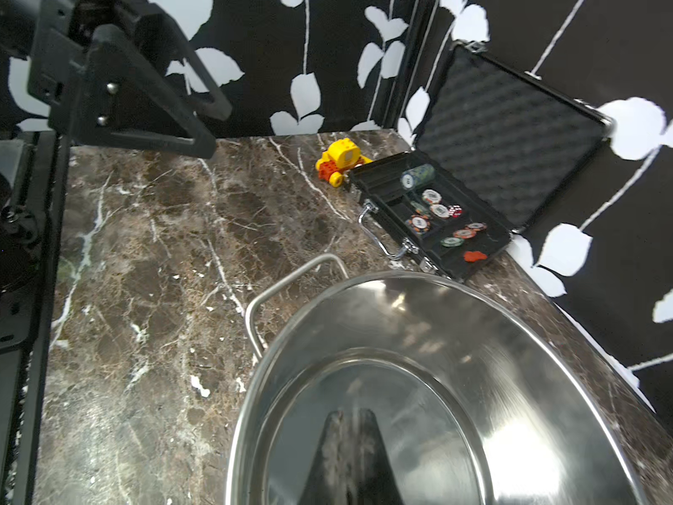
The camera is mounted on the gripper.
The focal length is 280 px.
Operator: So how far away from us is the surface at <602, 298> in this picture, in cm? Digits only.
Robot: 45.3
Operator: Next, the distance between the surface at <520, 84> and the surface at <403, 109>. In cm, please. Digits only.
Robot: 35.1
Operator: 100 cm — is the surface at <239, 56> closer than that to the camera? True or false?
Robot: true
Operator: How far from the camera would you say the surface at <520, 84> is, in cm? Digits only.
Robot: 46.4
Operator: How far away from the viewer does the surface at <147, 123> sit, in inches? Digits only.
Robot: 8.2
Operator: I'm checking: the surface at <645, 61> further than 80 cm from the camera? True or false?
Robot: false
